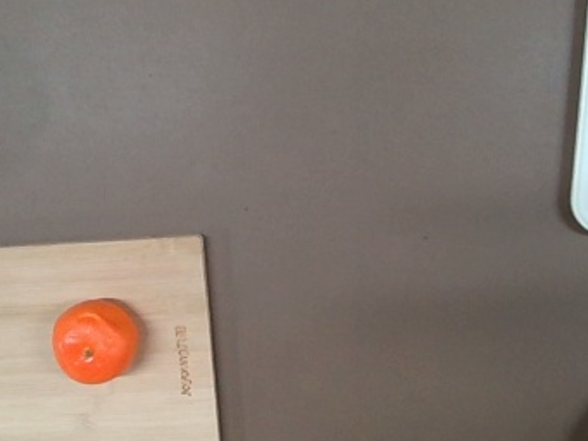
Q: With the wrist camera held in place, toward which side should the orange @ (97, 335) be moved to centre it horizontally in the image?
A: right
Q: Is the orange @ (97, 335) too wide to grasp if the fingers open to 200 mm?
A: no
